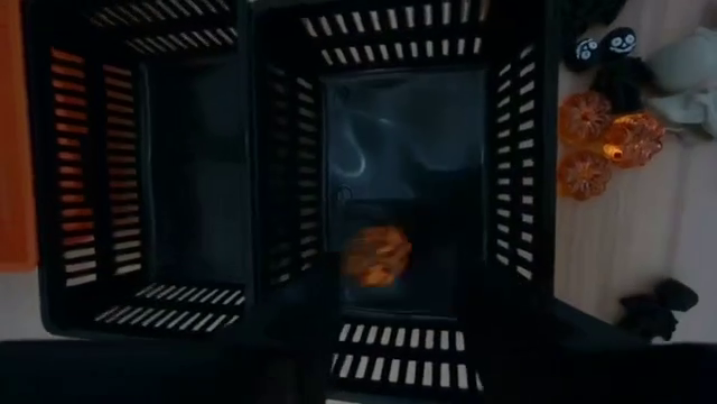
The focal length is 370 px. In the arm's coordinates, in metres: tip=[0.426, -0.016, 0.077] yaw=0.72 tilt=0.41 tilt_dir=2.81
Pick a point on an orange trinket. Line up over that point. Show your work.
Orange trinket: at (376, 253)
Where the gripper would land: (413, 240)
Error right in the image ≈ -0.017 m
Error up in the image ≈ -0.005 m
Image right, in the arm's axes = (cos(yaw), sin(yaw)) = (cos(0.72), sin(0.72)) = (0.752, 0.659)
Image up, in the arm's axes = (-sin(yaw), cos(yaw)) = (-0.659, 0.752)
Move = error right * image right + error up * image up = -0.017 * (0.752, 0.659) + (-0.005) * (-0.659, 0.752) = (-0.009, -0.015) m
Target = tip + move = (0.426, -0.016) + (-0.009, -0.015) = (0.417, -0.031) m
Length of the move = sqrt((-0.009)^2 + (-0.015)^2) = 0.017 m
Lined up already (within 0.02 m)? 0.017 < 0.02, so yes
